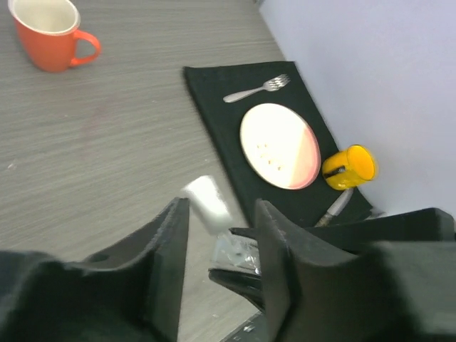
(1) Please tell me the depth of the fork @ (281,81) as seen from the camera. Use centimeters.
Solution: 71.2 cm
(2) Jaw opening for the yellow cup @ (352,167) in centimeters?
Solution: 11.9 cm
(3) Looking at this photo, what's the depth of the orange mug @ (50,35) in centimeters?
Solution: 39.0 cm
